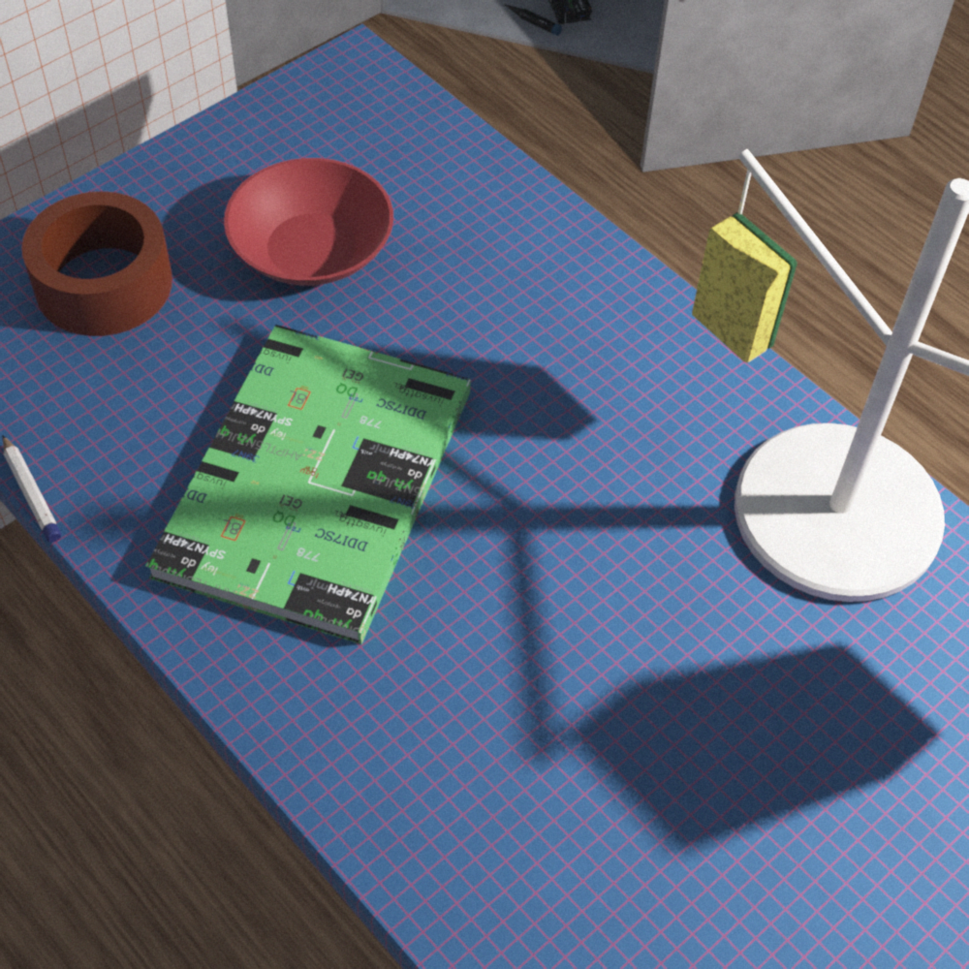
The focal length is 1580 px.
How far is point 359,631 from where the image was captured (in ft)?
3.40

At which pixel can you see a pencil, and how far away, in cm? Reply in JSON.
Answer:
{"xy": [31, 491], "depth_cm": 110.0}

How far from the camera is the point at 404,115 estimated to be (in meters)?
1.34

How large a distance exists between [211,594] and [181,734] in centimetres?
75.7

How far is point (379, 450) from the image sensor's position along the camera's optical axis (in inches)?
44.12

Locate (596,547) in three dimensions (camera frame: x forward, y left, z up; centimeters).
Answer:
(109.8, -7.8, -4.4)

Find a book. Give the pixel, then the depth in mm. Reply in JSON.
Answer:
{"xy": [312, 484], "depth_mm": 1102}

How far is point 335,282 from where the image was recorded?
1232 mm

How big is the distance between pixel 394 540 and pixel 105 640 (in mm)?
868

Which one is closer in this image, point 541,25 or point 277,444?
point 277,444

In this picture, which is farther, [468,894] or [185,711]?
[185,711]

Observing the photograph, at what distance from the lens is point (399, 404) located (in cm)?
114.4

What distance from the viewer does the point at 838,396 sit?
2.08m

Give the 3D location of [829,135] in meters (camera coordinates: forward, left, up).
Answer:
(2.326, -0.509, 0.515)

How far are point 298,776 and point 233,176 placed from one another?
21.14 inches

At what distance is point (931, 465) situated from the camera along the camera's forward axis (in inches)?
79.53

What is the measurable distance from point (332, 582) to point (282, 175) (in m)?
0.38

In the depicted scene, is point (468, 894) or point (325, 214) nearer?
point (468, 894)

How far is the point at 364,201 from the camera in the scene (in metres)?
1.25
